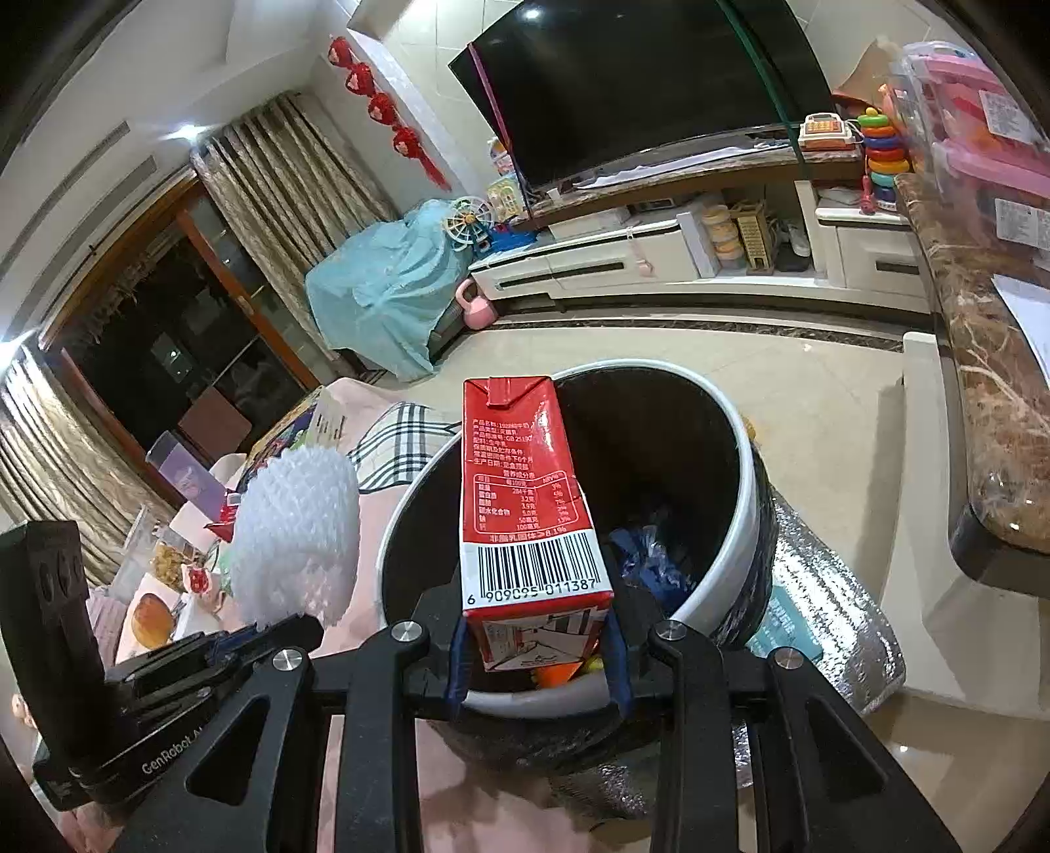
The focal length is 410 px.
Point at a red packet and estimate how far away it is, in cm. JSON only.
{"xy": [537, 594], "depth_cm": 8.1}
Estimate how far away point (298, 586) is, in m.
0.135
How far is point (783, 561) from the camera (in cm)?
37.5
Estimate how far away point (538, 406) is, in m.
0.127
